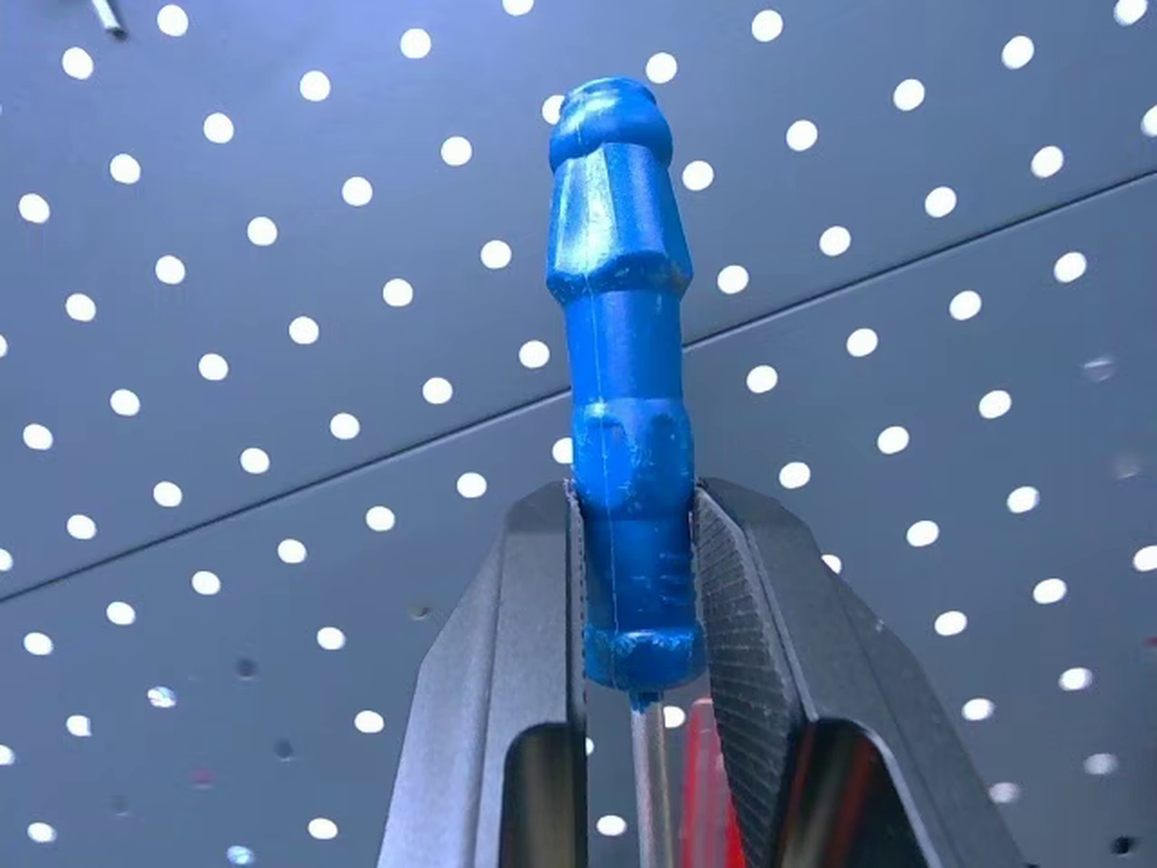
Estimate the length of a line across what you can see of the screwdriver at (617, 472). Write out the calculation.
Physical size ≈ 1.6 cm
Endpoints: (574, 474), (694, 471)
Size in the image = √((694 − 574)² + (474 − 471)²) = 120 px
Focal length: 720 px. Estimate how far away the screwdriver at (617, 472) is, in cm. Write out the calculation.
Depth = focal length × physical size ÷ size in the image = 720 × 1.6 ÷ 120 = 9.6 cm
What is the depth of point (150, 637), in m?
0.18
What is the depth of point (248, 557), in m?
0.17
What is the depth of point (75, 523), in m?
0.17
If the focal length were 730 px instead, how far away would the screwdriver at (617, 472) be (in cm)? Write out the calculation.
Depth = focal length × physical size ÷ size in the image = 730 × 1.6 ÷ 120 = 9.7 cm
